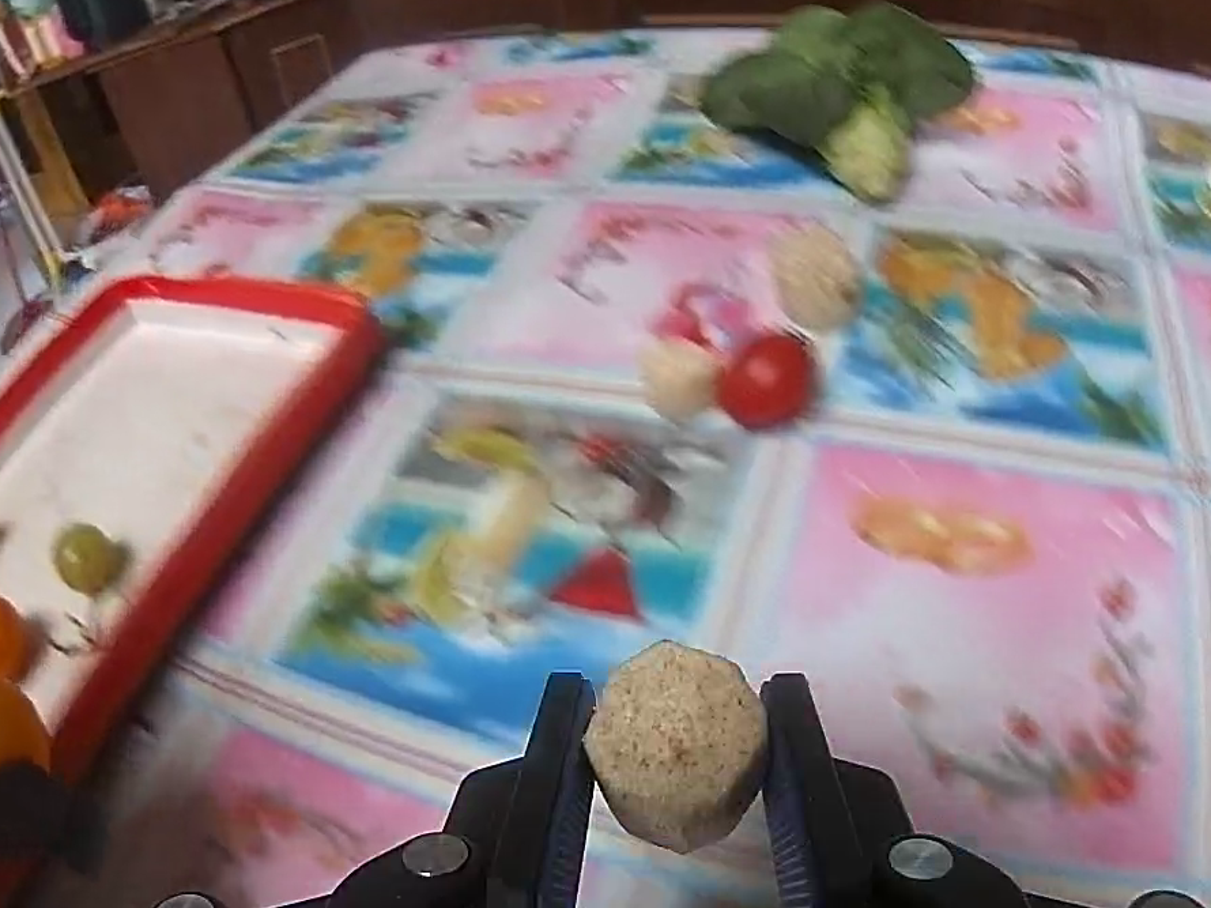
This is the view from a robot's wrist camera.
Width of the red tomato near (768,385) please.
1.2 inches

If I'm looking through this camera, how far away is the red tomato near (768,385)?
10.3 inches

